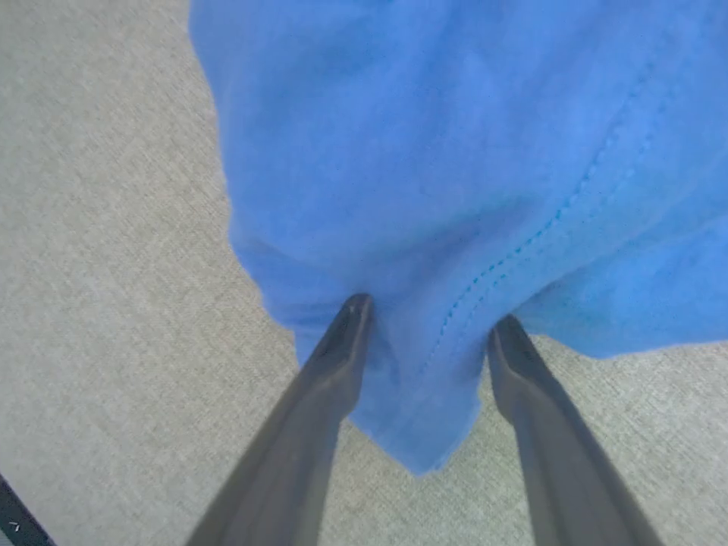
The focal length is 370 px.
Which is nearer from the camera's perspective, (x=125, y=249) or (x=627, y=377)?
(x=627, y=377)

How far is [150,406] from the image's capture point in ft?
0.46

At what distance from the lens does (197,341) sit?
13.9cm

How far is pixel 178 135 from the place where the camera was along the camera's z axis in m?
0.15

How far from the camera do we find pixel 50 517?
0.477 feet

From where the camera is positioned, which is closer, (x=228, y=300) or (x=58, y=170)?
(x=228, y=300)

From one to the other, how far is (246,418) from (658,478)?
0.14 meters

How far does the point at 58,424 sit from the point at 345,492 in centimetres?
11.0

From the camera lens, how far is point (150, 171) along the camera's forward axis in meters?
0.15

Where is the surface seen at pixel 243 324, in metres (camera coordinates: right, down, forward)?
(-0.041, 0.018, 0.136)

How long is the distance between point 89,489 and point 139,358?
1.99 inches

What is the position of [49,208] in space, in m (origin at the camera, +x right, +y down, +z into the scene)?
(-0.122, -0.025, 0.159)

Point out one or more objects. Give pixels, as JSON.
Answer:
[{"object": "garment", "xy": [495, 151]}]

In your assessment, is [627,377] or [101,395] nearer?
[627,377]

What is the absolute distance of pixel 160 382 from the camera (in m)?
0.14

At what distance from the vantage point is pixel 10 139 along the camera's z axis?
16.7 cm

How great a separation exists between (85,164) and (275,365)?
4.37 inches

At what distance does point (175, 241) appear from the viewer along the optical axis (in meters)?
0.14
